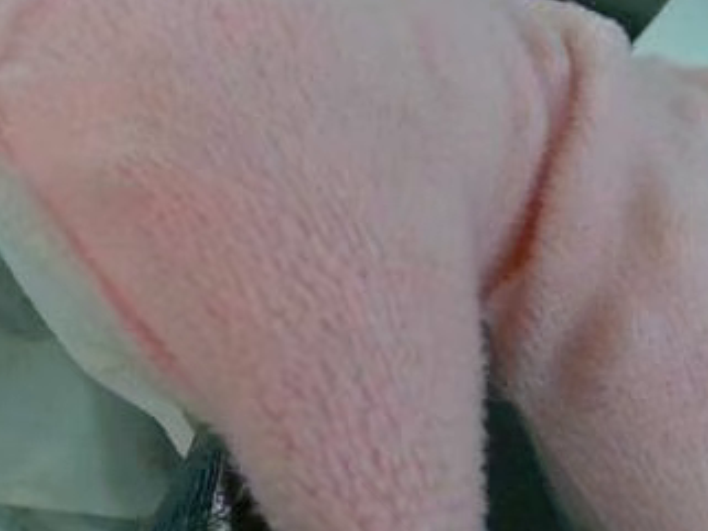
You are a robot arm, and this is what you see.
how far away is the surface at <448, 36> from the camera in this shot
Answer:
Approximately 96 mm.
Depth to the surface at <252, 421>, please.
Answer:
Approximately 61 mm.
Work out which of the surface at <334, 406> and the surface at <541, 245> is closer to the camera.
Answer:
The surface at <334, 406>.
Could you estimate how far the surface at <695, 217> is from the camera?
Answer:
Approximately 113 mm.
